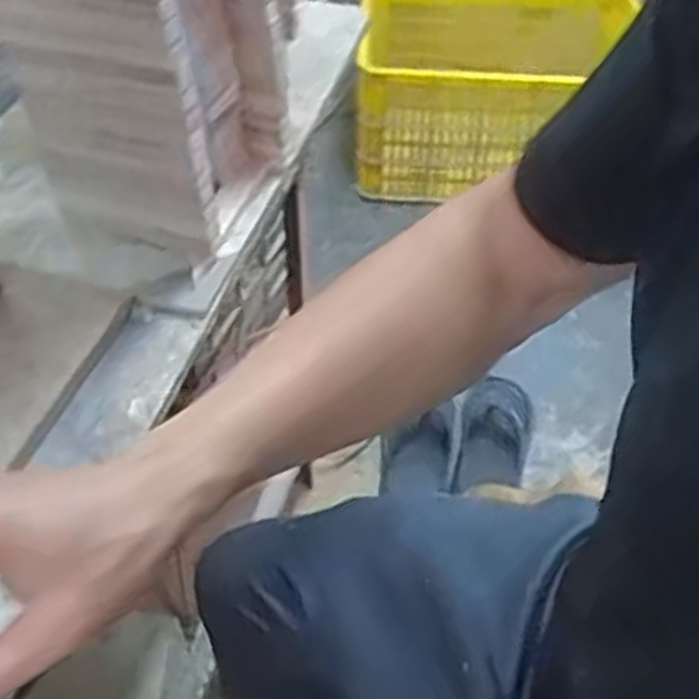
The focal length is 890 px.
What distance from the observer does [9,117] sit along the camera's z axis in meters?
0.85

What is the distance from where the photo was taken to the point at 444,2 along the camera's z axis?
1.79 m

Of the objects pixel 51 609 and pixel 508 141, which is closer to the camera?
pixel 51 609

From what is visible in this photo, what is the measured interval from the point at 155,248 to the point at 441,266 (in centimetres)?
35.6

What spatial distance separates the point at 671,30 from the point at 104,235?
58.9cm

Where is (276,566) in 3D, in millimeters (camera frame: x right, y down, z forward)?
(-57, 170, 701)

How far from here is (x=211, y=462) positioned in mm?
415

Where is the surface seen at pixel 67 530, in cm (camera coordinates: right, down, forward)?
(-11.7, 7.5, 37.1)

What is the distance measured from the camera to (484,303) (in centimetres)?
47.3

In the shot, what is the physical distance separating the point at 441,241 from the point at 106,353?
325 millimetres

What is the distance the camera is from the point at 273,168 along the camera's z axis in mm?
811

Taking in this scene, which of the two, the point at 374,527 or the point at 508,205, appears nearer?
the point at 508,205

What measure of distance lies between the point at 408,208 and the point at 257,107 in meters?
1.03

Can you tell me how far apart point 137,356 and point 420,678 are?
313 mm

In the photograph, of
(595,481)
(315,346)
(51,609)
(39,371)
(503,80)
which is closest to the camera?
(51,609)

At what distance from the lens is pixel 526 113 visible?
166.6cm

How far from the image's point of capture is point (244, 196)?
2.593 ft

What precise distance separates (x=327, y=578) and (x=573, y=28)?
5.080 ft

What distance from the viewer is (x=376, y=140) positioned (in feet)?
5.59

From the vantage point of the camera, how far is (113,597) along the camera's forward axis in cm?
37.4

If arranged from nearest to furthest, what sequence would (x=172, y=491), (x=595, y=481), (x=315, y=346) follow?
(x=172, y=491)
(x=315, y=346)
(x=595, y=481)

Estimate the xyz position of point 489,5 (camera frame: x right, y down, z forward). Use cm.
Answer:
(28.7, -70.8, 181.8)
